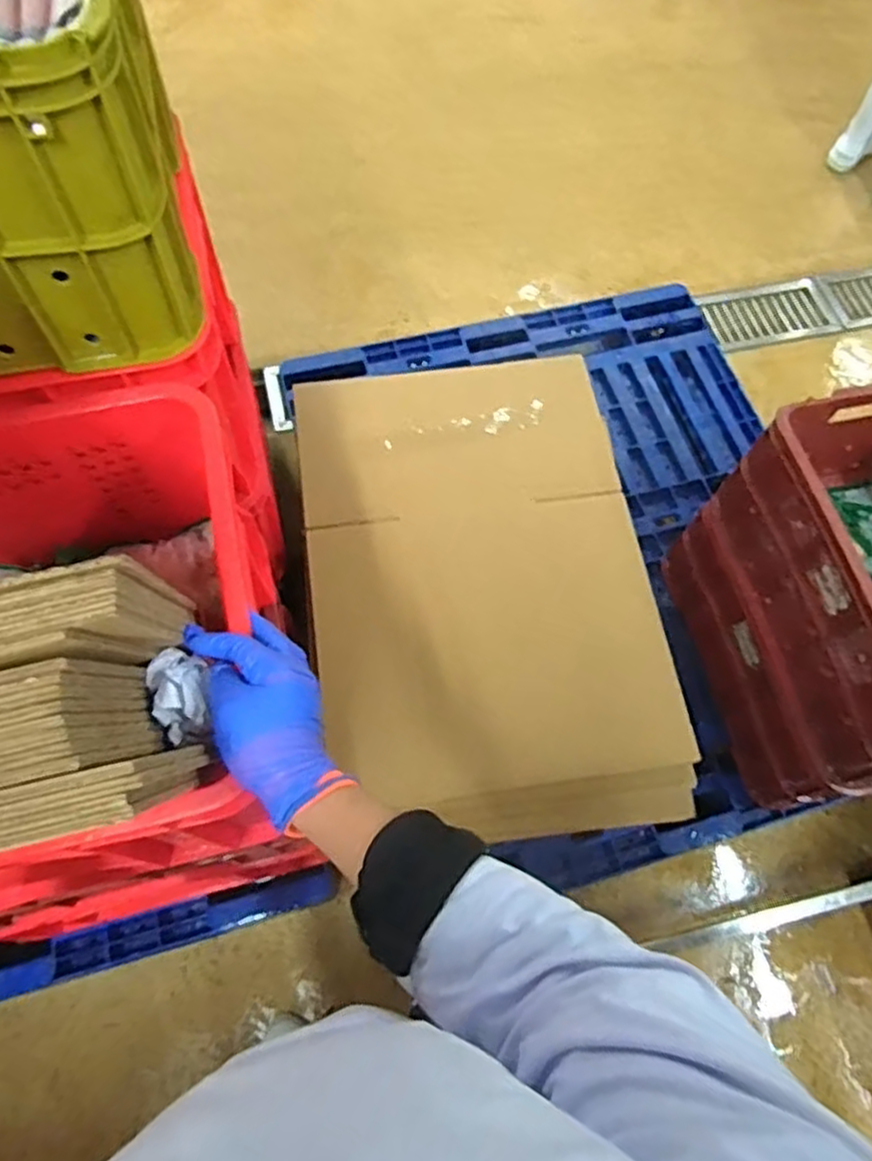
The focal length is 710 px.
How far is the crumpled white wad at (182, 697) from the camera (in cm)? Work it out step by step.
Opposite edges: (174, 648), (178, 748)
Real span ≈ 7.0 cm
Span in pixels = √((178 - 174)² + (748 - 648)²) = 100 px
Depth = focal length × real span / span in pixels = 710 × 7.0 / 100 = 49.7 cm
